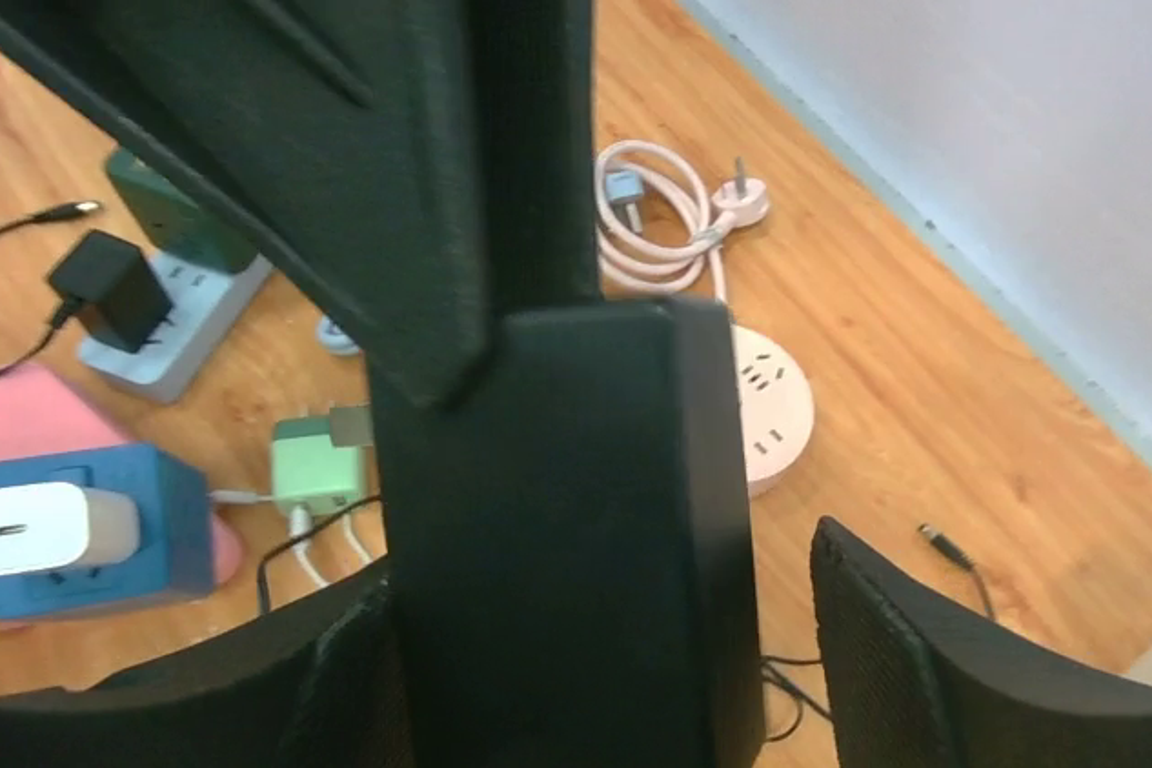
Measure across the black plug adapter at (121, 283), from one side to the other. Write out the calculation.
Actual size ≈ 4.2 cm
Edge pixels: (82, 323), (146, 259)
Size in the image = √((146 − 82)² + (323 − 259)²) = 91 px
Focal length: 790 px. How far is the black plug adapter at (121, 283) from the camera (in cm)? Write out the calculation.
Distance = focal length × actual size ÷ size in the image = 790 × 4.2 ÷ 91 = 36.5 cm
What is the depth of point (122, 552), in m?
0.276
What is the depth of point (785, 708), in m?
0.395
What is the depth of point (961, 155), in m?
0.541
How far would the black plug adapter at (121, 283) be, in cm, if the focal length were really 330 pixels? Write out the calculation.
Distance = focal length × actual size ÷ size in the image = 330 × 4.2 ÷ 91 = 15.2 cm
